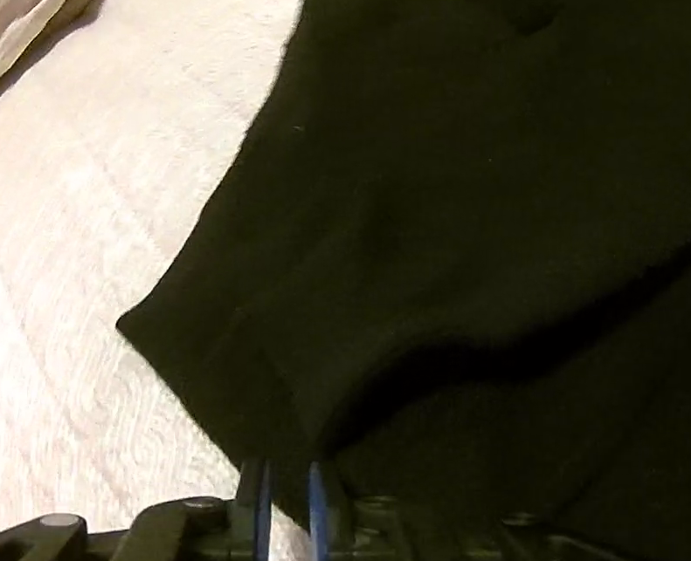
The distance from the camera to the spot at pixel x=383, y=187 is 22.8 cm.
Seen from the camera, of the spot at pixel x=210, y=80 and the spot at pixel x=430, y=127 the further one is the spot at pixel x=210, y=80.
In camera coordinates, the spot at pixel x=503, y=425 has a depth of 17.3 cm.
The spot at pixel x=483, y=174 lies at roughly 21.9 cm from the camera.
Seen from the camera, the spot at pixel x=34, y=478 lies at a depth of 22.9 cm.
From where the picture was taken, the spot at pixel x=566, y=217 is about 19.3 cm away.
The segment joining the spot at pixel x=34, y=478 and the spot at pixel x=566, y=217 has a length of 21.9 cm.
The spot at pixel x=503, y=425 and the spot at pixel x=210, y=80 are 22.7 cm apart.
